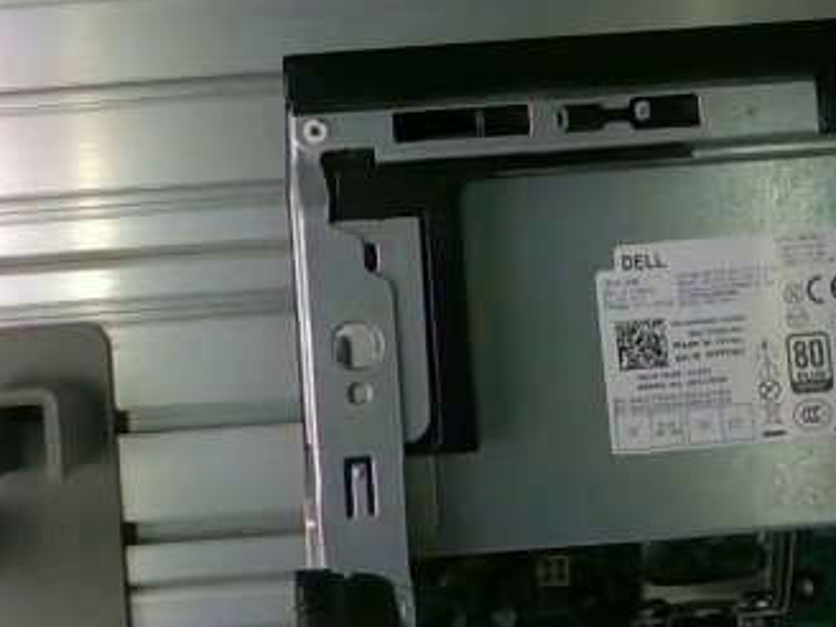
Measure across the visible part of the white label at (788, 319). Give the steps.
Physical size ≈ 4.2 cm
Opposite edges: (781, 234), (800, 440)
Apparent size = √((800 − 781)² + (440 − 234)²) = 207 px
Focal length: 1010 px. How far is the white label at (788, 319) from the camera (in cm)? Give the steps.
Distance = focal length × physical size / apparent size = 1010 × 4.2 / 207 = 20.5 cm
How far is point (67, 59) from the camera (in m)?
0.370
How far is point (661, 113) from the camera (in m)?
0.197
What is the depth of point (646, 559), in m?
0.334
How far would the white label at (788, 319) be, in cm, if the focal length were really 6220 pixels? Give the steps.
Distance = focal length × physical size / apparent size = 6220 × 4.2 / 207 = 126.2 cm
